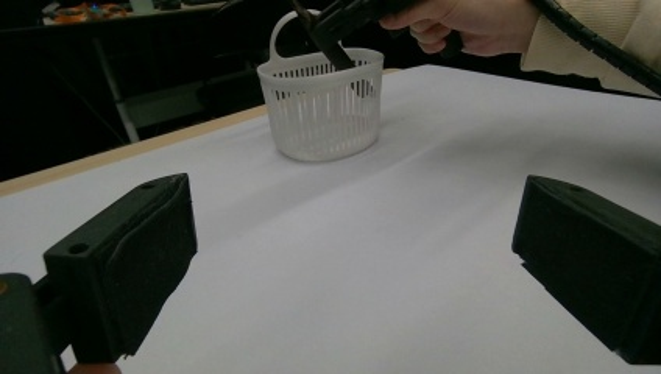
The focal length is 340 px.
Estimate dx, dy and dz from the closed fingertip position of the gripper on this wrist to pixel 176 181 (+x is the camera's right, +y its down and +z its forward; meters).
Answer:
(-0.050, -0.003, -0.024)

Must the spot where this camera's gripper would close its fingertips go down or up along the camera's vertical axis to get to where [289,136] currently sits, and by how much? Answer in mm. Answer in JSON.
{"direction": "up", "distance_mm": 56}

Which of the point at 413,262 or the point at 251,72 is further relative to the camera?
the point at 251,72

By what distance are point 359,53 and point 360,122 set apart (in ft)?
0.320

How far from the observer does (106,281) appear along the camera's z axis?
0.201 feet

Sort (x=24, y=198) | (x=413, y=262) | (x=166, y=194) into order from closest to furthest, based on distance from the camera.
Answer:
(x=166, y=194) → (x=413, y=262) → (x=24, y=198)

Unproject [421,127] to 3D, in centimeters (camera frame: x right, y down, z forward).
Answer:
(11.8, -7.9, 44.0)

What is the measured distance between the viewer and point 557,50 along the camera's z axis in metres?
0.293

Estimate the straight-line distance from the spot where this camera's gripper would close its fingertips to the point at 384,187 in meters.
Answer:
0.217

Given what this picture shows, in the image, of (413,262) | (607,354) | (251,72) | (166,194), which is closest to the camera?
(166,194)

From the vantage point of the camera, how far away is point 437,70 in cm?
66.4

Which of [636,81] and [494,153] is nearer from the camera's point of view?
[636,81]

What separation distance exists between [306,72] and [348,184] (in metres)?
0.159

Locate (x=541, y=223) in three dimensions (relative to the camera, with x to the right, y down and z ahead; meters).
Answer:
(0.051, 0.009, 0.082)

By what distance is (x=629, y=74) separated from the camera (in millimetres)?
254

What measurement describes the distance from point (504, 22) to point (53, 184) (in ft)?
1.581

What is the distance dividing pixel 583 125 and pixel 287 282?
16.37 inches

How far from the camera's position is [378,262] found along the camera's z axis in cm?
24.3

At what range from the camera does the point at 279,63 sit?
38.2cm

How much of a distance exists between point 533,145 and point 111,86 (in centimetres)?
160.3

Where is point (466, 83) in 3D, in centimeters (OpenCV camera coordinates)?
(23.8, -18.2, 59.0)

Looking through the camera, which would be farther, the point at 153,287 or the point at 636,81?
the point at 636,81

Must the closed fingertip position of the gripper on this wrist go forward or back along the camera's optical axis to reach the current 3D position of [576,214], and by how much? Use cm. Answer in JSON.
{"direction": "back", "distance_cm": 3.9}

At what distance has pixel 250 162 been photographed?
0.382 metres

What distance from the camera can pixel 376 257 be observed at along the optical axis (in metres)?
0.247

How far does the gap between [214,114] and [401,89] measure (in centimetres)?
86.2

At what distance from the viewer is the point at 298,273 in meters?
0.239
